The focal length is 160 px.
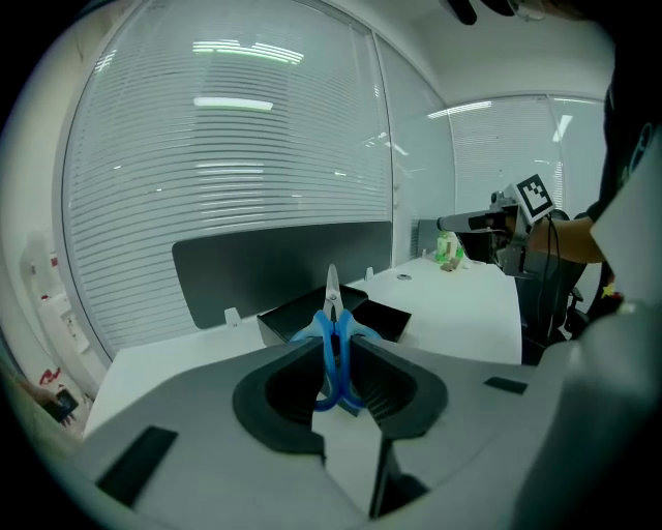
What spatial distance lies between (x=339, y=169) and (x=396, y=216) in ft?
1.317

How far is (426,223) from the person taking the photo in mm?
929

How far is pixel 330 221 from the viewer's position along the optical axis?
1.790 ft

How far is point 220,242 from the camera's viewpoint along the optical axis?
0.328 metres

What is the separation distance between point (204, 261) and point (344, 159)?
1.856 feet

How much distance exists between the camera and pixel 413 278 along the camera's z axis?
660 millimetres

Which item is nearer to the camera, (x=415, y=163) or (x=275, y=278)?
(x=275, y=278)

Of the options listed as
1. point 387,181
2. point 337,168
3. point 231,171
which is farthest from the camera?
point 387,181

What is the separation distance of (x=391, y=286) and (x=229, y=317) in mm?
574

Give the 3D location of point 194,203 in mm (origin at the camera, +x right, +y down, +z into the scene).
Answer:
(-340, -143, 298)

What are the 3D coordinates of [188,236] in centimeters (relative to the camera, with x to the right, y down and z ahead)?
(-35.7, -6.1, 30.3)

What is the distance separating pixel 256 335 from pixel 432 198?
133.4 cm

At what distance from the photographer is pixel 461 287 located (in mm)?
540

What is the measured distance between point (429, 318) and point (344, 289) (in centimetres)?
26.1

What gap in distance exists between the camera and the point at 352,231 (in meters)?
0.567

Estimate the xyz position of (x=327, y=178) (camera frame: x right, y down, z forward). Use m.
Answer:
(-0.019, -0.288, 0.505)

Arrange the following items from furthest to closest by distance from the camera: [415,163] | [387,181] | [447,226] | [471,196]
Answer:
[471,196], [415,163], [387,181], [447,226]

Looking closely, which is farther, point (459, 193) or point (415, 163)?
point (459, 193)

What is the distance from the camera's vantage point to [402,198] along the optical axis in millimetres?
771

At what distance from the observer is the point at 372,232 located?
0.638 meters

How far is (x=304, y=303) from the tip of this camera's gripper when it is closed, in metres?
0.281

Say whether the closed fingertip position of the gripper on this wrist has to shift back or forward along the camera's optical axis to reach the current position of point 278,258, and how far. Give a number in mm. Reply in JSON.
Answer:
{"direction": "forward", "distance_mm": 315}

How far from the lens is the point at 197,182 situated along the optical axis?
0.289 metres

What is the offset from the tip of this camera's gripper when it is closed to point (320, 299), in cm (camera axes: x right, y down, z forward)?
(-4.1, 4.6, 28.4)

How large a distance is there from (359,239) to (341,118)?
0.490 m

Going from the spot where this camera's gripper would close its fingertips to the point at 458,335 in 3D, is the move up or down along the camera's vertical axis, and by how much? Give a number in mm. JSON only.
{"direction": "down", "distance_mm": 133}

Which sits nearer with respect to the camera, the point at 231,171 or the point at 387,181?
the point at 231,171
